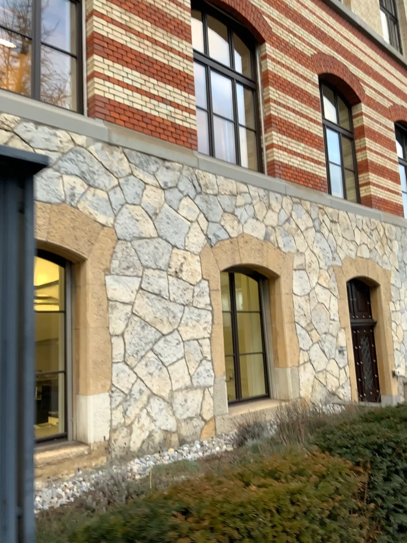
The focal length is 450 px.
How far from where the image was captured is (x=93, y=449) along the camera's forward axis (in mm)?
4438

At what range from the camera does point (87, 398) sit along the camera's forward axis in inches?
181

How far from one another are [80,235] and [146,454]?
7.66ft

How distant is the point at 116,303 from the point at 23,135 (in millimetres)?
1900

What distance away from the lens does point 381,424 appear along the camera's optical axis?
2.42 m

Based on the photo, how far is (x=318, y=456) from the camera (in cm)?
206

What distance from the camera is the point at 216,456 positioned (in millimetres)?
2834

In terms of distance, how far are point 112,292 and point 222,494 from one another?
3409 millimetres

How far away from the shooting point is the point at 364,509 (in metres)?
1.98

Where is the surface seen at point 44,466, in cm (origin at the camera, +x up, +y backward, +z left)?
(-187, -419, 147)

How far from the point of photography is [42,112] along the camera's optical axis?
4605 millimetres

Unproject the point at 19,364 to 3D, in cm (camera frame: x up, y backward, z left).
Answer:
(-29, -131, 53)

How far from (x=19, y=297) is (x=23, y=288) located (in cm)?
3

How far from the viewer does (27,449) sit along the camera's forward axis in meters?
1.31

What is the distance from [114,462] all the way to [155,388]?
33.4 inches

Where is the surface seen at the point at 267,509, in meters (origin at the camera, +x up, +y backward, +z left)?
(-0.84, -1.57, -0.22)

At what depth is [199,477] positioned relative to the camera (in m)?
1.79
